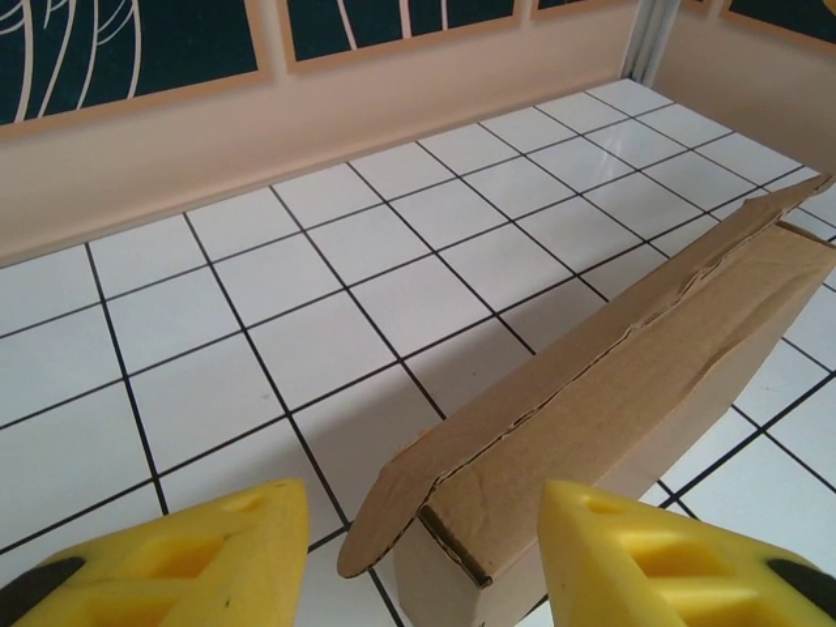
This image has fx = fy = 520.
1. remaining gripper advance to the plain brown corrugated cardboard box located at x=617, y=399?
0.112 m
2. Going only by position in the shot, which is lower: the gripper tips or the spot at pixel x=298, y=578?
the spot at pixel x=298, y=578
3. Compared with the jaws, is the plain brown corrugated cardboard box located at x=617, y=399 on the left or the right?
right
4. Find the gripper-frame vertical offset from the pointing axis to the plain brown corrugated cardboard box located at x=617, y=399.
0.056 m down
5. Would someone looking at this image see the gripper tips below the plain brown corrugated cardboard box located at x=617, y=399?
yes
